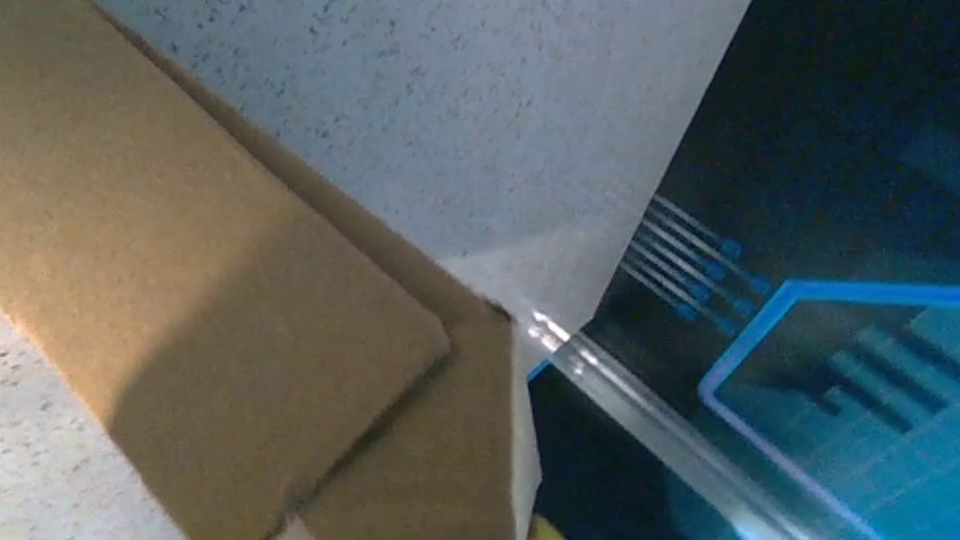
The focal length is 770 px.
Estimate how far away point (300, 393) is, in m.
0.092
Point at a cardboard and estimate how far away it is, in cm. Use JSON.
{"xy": [284, 367], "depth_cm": 9.3}
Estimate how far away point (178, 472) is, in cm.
9.5
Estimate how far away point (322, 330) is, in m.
0.093
